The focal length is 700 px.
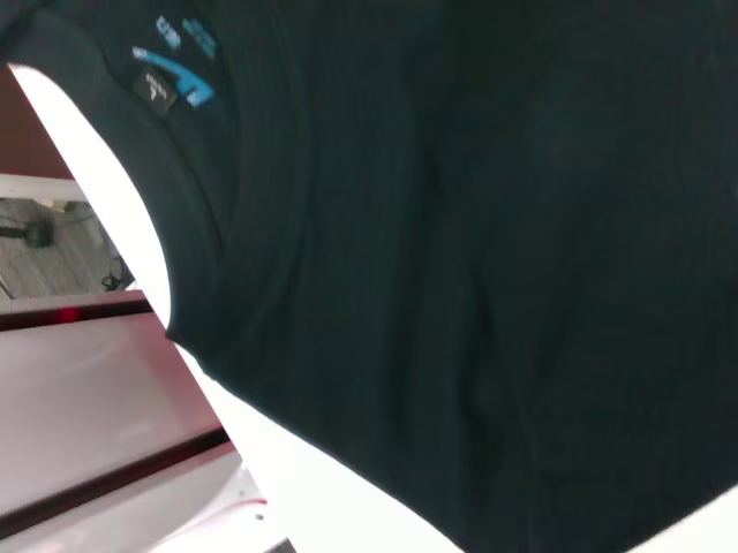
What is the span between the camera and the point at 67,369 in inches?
24.15

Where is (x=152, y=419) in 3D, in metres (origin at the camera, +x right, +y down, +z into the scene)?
(-0.205, 0.131, 0.647)

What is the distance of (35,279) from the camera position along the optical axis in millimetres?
1285

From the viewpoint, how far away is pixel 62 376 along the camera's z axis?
60.6 centimetres

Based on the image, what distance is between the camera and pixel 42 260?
4.181 ft

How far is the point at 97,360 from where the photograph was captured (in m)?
0.639

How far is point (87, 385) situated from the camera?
2.031 feet

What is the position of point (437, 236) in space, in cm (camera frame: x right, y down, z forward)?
(2.4, -1.6, 26.7)

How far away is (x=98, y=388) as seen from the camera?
62.6 centimetres

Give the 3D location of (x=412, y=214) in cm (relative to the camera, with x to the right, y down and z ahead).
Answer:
(1.4, -2.4, 26.9)

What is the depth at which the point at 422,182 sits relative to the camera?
26.5 centimetres

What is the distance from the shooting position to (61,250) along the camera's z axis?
125.4 cm
